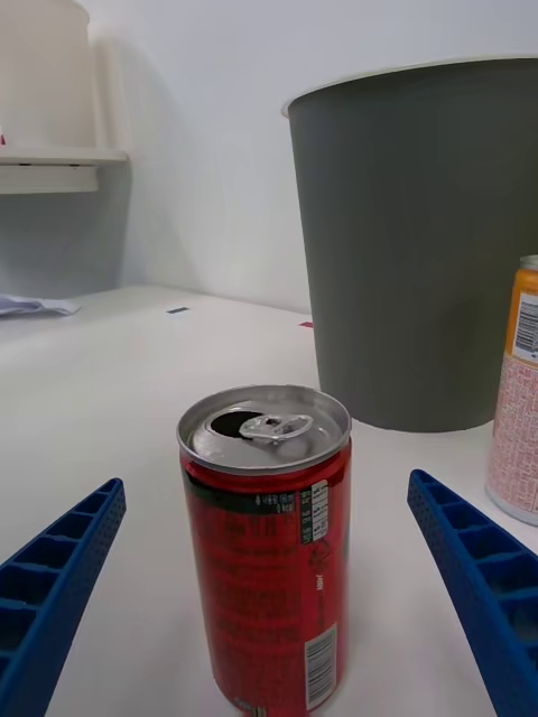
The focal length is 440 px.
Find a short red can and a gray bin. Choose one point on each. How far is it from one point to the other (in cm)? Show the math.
Short red can: pixel (269, 548), depth ≈ 11.7 cm
Gray bin: pixel (415, 247), depth ≈ 26.5 cm
Difference in the image plane ≈ 14.8 cm
Depth difference = 26.5 - 11.7 = 14.8 cm
Total distance = √(difference in the image plane² + depth difference²) = √(14.8² + 14.8²) = 20.9 cm
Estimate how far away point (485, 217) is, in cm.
25.2
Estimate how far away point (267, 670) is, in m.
0.13
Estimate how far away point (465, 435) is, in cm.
31.1
